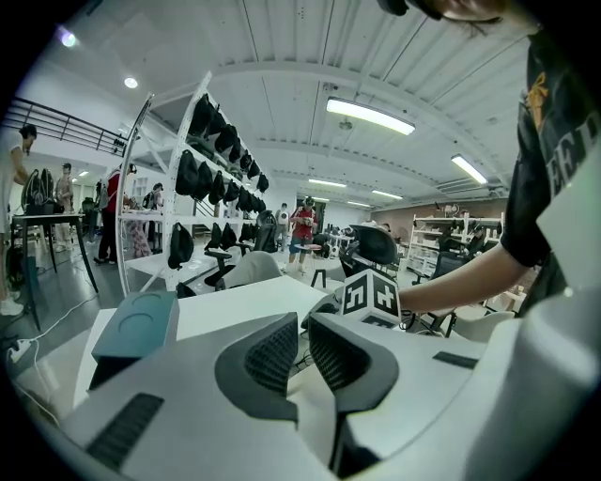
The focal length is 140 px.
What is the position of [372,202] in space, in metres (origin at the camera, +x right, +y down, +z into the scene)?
(2.263, -1.310, 4.275)

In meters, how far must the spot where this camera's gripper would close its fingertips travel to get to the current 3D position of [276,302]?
0.452

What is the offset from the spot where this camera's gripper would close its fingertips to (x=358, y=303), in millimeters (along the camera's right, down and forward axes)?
(67, 30, 68)

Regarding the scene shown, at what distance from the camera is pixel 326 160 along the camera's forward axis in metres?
3.335

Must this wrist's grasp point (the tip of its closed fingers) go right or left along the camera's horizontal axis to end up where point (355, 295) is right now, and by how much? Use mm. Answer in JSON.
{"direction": "right", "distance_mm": 69}

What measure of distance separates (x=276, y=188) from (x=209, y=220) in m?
3.677

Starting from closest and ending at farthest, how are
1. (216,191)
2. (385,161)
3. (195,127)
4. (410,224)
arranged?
(195,127) → (216,191) → (385,161) → (410,224)

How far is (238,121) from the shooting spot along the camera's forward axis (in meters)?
2.044

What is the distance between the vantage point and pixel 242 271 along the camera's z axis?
42.60 inches

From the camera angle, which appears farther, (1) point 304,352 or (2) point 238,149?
(2) point 238,149

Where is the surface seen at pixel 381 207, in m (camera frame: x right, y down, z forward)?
(2.640, -1.189, 4.336)

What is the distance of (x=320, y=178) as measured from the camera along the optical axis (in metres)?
4.190

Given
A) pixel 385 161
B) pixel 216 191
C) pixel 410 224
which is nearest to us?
pixel 216 191

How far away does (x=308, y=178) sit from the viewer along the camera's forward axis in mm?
4197

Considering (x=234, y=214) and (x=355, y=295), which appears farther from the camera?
(x=234, y=214)

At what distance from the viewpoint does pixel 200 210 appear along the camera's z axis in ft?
13.992

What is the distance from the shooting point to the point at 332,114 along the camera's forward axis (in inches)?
70.93

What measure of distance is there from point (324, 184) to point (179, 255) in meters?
4.288

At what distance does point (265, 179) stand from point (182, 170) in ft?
5.886

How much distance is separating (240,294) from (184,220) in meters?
0.624

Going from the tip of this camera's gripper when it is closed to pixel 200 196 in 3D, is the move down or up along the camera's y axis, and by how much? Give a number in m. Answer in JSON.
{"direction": "up", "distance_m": 0.367}

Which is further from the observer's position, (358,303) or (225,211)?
(225,211)

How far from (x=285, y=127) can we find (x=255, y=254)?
260.0cm

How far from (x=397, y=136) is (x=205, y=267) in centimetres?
339.8

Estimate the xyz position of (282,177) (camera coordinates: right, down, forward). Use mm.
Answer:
(-642, -2045, 4175)

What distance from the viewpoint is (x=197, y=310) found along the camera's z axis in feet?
1.189

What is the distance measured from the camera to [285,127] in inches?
90.59
